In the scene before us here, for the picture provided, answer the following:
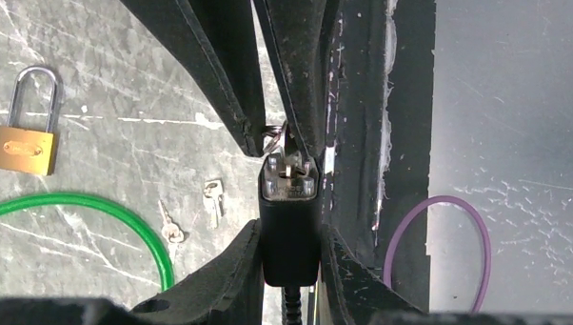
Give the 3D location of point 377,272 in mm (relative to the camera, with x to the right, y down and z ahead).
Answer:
(102, 122, 446)

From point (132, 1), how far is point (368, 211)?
1.299 ft

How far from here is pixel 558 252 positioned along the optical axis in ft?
1.46

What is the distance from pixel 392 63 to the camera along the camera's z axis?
45.5 cm

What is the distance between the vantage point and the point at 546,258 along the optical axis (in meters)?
0.45

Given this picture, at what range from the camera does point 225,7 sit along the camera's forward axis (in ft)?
0.29

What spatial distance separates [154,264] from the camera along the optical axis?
1.491 feet

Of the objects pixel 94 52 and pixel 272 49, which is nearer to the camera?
pixel 272 49

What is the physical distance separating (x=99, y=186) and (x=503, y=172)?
451mm

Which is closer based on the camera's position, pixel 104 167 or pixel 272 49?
pixel 272 49

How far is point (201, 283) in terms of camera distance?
0.292 ft

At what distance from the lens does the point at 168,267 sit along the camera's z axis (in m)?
0.45

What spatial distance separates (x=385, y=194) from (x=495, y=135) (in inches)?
5.67

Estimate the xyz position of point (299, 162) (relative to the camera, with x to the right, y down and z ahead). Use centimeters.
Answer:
(0.4, 0.0, 12.2)

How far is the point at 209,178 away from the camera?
45.8 cm

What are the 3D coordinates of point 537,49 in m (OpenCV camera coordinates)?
(0.288, -0.130, 0.458)

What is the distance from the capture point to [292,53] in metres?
0.09

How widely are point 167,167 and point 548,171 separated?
43.2 cm

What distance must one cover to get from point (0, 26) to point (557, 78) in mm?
622

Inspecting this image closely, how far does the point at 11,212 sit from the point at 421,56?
0.48 m
